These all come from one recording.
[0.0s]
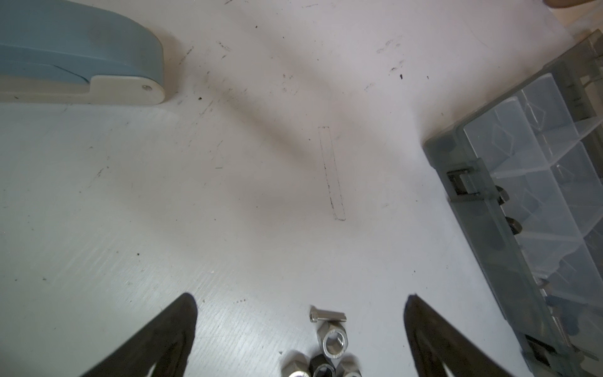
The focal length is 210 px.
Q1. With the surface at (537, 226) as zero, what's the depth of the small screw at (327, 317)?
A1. About -0.04 meters.

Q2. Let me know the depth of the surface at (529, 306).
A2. About 0.21 meters.

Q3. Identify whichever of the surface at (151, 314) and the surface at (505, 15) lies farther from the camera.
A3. The surface at (505, 15).

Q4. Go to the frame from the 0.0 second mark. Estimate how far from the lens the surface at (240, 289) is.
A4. About 0.18 meters.

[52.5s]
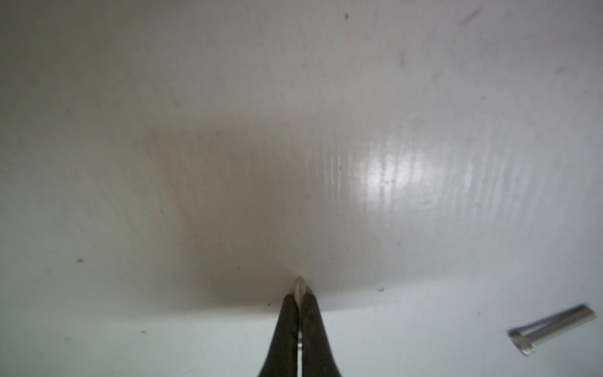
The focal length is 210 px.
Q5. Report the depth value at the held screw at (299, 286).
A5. About 0.09 meters.

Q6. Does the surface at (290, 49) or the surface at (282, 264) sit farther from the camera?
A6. The surface at (282, 264).

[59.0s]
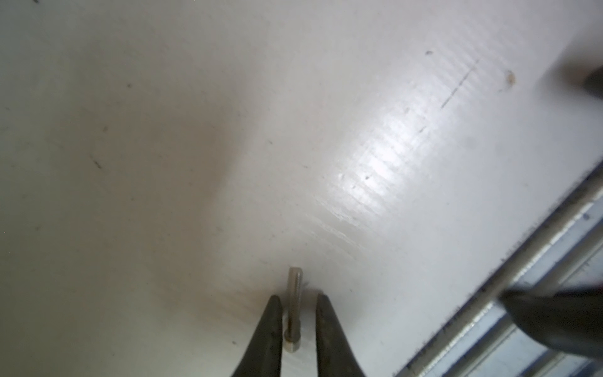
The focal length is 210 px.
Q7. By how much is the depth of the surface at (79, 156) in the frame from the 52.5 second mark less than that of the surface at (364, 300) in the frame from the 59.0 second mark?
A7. 0.03 meters.

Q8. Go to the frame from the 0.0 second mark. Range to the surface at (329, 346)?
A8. About 0.18 meters.

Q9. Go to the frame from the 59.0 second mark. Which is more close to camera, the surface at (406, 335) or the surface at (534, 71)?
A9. The surface at (534, 71).

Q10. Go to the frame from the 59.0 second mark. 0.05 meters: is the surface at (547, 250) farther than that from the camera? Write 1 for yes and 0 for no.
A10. 1

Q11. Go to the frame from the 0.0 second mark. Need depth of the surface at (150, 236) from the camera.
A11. About 0.17 meters.

